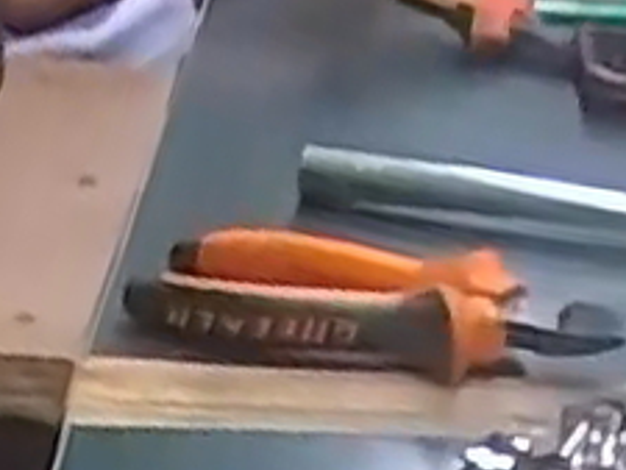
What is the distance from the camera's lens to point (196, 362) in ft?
1.808

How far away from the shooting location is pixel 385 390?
1.768 ft

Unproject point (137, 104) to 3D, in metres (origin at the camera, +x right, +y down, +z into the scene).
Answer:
(-0.077, -0.058, 0.790)

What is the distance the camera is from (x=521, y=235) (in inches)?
26.16

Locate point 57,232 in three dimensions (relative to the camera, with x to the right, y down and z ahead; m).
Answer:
(-0.107, -0.001, 0.744)

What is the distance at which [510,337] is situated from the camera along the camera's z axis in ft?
1.775

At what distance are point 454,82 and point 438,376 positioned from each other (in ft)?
1.346

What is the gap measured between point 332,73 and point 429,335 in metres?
0.560

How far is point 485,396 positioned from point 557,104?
37.4cm

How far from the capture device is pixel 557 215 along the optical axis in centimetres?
65.2

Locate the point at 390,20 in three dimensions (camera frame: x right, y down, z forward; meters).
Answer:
(0.042, -0.114, 0.951)

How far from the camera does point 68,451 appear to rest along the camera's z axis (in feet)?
1.690

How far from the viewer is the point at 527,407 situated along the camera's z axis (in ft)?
1.740

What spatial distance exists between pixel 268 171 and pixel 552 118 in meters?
0.371

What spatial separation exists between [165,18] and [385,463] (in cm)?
82.2

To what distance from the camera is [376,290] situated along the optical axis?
55.8 cm

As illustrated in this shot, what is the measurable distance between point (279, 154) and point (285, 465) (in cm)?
71.9

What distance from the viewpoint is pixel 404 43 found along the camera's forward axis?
3.138ft
